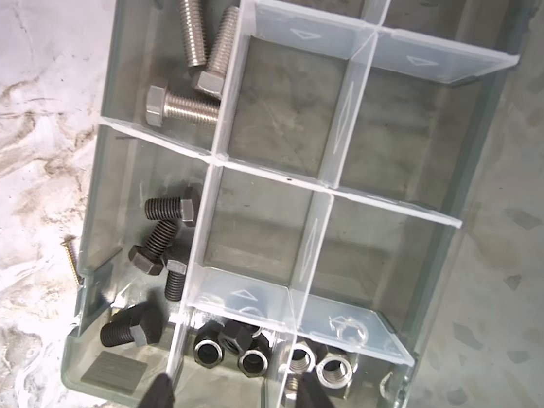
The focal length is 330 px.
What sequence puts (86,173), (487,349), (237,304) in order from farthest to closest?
(487,349)
(86,173)
(237,304)

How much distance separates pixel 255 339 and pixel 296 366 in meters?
0.033

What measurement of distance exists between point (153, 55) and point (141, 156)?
0.203 ft

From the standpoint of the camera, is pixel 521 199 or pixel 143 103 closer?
pixel 143 103

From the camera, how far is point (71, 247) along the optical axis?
8.79 inches

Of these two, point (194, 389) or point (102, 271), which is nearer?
point (102, 271)

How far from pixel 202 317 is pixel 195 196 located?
8.3 centimetres

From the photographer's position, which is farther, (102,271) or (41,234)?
(41,234)

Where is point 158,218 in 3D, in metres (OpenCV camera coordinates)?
(-0.074, 0.009, 0.205)

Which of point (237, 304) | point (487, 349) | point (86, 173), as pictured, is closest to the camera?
point (237, 304)

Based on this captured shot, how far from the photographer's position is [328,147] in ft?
0.691

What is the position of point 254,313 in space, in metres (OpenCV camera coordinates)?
(-0.011, 0.058, 0.184)

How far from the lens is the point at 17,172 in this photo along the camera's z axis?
0.213m

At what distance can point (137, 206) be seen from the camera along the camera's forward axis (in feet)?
0.723

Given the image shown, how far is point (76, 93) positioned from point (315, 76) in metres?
0.158

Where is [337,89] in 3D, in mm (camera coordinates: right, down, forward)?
(40, -67, 213)

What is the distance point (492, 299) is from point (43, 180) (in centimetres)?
31.9

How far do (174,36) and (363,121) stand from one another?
13.0cm

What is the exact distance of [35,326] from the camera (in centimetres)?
23.1

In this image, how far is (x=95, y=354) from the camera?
20.5 cm

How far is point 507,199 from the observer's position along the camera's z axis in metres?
0.230

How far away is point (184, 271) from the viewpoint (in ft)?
0.693

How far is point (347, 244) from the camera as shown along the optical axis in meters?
0.231
